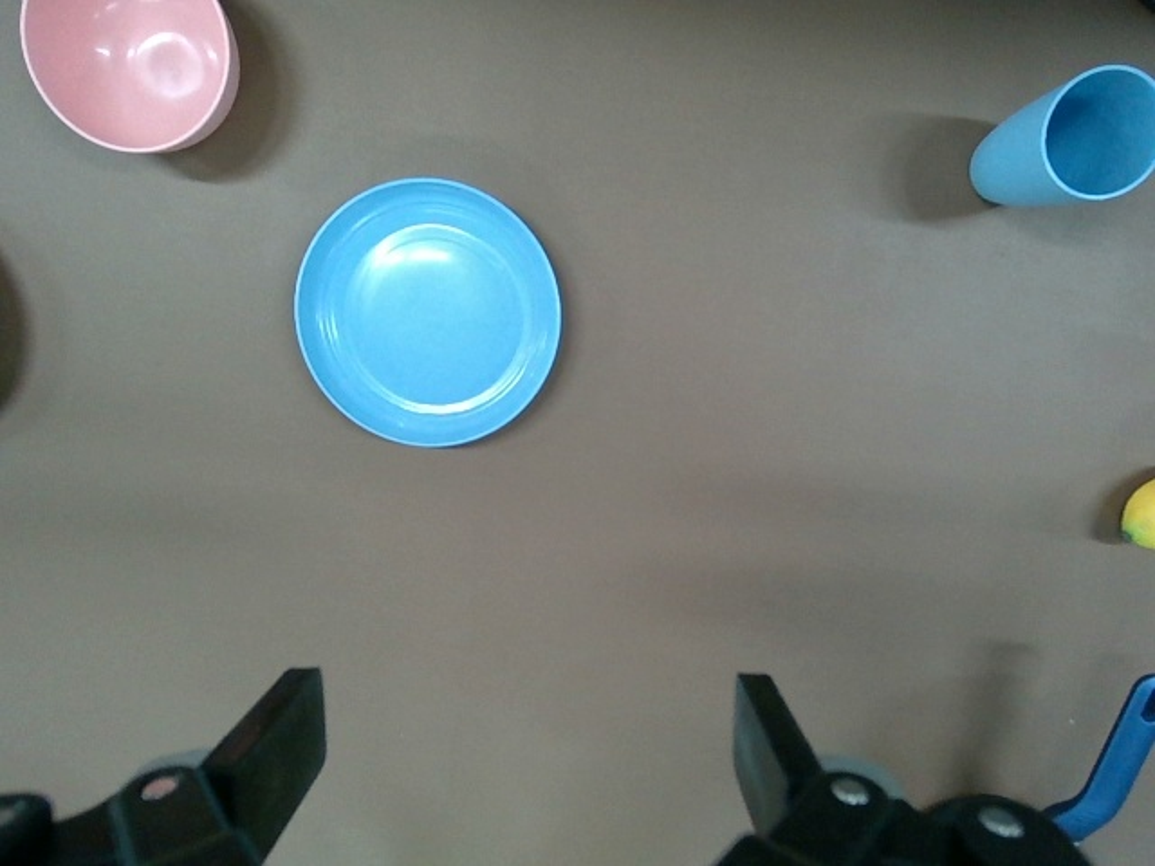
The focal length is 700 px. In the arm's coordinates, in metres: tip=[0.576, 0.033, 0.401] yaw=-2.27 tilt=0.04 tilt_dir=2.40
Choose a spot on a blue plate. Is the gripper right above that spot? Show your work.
Blue plate: at (426, 289)
Where the gripper would land: (564, 433)
Gap right in the picture ~ -0.105 m
Gap up in the picture ~ 0.114 m
Picture right, in the arm's axes = (cos(yaw), sin(yaw)) = (cos(-2.27), sin(-2.27)) = (-0.644, -0.765)
Picture up, in the arm's axes = (-sin(yaw), cos(yaw)) = (0.765, -0.644)
Move = gap right * picture right + gap up * picture up = -0.105 * (-0.644, -0.765) + 0.114 * (0.765, -0.644) = (0.155, 0.007) m
Target = tip + move = (0.576, 0.033) + (0.155, 0.007) = (0.731, 0.040) m
Distance to move = sqrt(0.155**2 + 0.007**2) = 0.155 m
Lined up (within 0.02 m)? 0.155 >= 0.02, so no
